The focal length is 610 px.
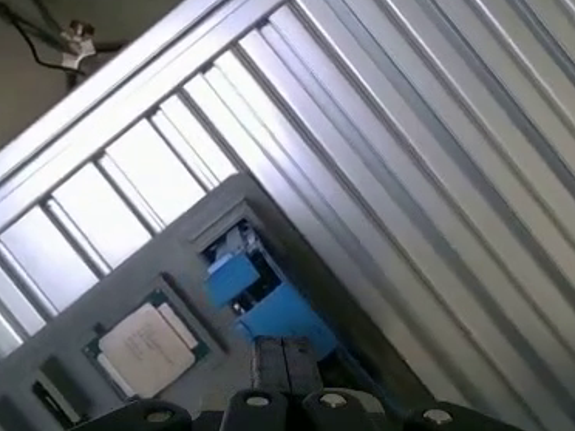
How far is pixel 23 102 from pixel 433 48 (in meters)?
0.984

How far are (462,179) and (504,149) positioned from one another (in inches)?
1.16

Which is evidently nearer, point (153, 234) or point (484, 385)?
point (153, 234)

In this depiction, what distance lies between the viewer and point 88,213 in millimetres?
338

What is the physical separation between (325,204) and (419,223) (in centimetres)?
5.4

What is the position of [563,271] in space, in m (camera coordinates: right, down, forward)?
(0.156, 0.031, 0.361)

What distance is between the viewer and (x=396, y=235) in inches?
13.87

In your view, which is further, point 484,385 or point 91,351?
point 484,385

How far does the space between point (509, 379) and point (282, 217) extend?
0.525ft

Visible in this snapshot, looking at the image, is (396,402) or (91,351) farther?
(396,402)

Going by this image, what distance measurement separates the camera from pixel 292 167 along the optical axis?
0.345 meters

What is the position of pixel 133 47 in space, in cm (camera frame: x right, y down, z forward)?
(-8.7, -9.5, 33.1)

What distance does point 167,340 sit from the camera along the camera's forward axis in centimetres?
32.7

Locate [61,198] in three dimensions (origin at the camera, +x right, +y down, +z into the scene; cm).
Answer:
(-12.9, -1.0, 33.6)

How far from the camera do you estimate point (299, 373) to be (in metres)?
0.136

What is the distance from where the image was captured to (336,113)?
1.133 ft

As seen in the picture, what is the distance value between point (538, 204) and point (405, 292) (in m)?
0.090

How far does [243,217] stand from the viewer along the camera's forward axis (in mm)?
303

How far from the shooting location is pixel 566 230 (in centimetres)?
35.9

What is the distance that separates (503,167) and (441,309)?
88 mm

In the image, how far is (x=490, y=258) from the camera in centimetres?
35.7
